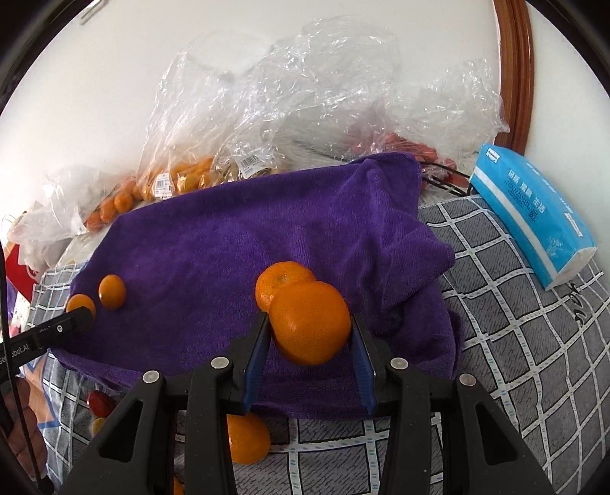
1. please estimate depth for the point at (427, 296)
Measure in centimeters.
Depth: 11.7 cm.
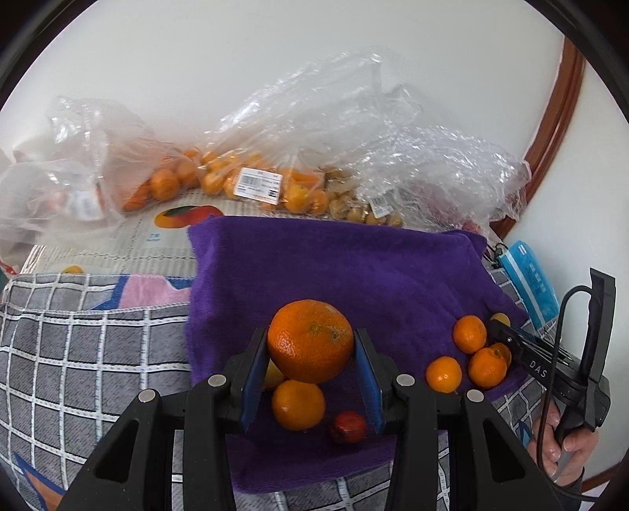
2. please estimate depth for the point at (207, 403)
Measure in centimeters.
Depth: 6.3 cm.
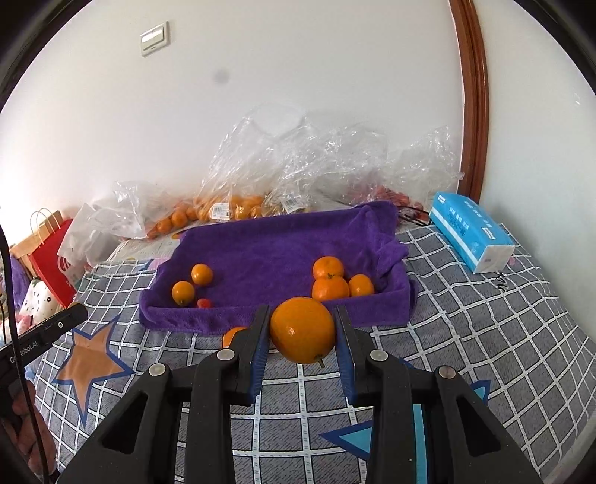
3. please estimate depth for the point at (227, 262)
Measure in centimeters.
Depth: 35.0 cm.
